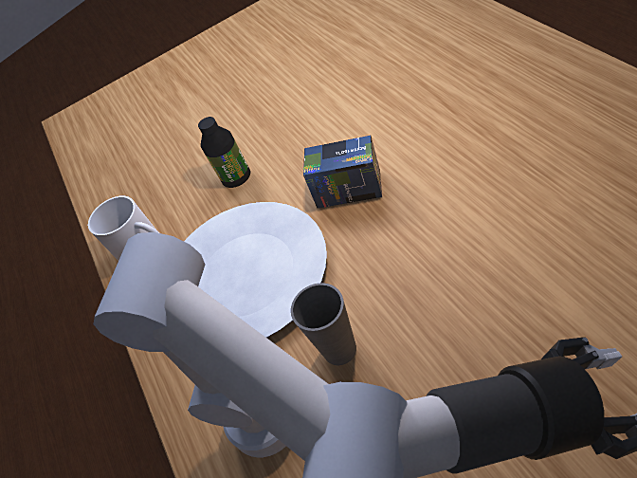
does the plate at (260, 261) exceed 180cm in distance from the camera No.
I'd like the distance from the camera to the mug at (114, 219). Roughly 95.5cm.
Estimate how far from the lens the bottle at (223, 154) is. Roughly 94.4cm.
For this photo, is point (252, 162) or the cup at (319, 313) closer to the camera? The cup at (319, 313).
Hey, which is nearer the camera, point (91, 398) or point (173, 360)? Point (173, 360).
